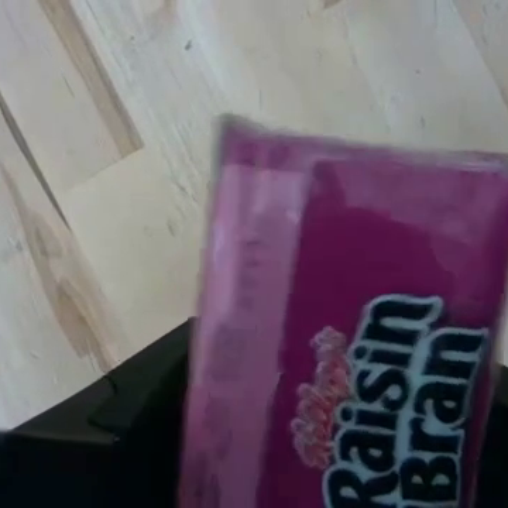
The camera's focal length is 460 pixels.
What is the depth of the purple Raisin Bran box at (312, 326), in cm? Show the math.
True span ≈ 4.0 cm
Edge pixels: (201, 311), (496, 351)
Span in pixels = √((496 − 201)² + (351 − 311)²) = 298 px
Depth = focal length × true span / span in pixels = 460 × 4.0 / 298 = 6.2 cm
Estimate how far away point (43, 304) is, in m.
0.190
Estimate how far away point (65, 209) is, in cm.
18.8
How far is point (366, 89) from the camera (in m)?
0.177
